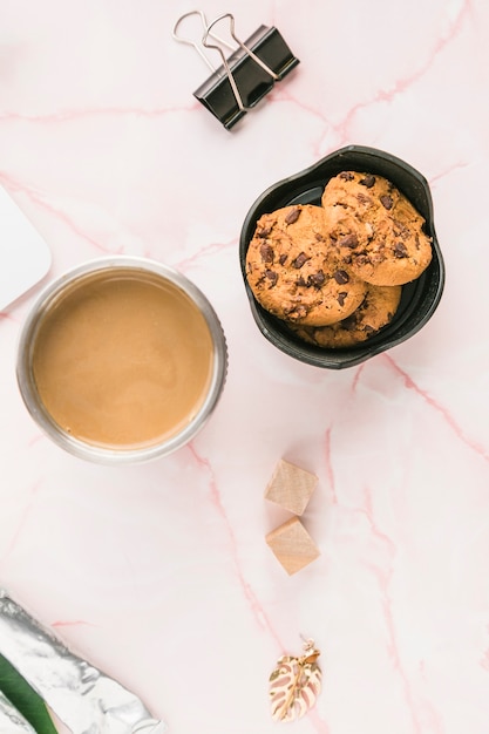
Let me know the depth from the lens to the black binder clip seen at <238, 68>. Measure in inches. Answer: 18.9in.
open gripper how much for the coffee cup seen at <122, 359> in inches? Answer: 3.2in.
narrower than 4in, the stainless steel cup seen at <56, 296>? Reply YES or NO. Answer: YES.
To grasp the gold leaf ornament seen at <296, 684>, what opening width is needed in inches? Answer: 0.9in.
